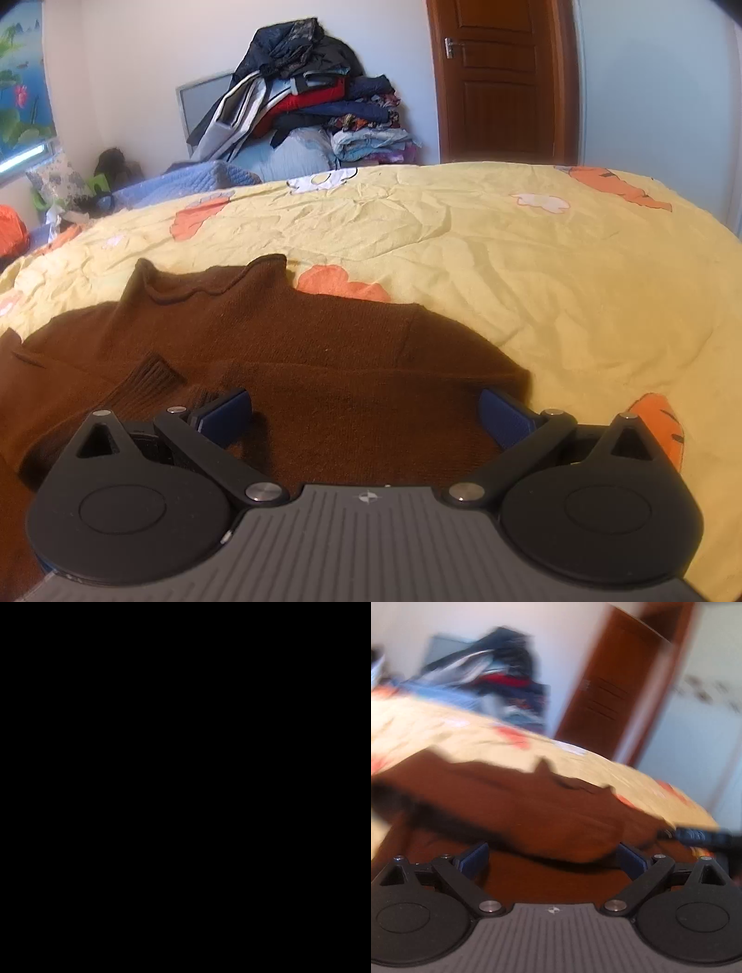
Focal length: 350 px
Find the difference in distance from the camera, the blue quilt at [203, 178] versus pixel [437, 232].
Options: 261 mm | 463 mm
463 mm
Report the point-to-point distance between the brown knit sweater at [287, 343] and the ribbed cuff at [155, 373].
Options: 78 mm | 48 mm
78 mm
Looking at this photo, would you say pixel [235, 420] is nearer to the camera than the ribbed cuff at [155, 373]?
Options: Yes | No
Yes
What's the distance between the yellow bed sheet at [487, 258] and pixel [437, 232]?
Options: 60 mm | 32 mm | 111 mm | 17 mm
60 mm
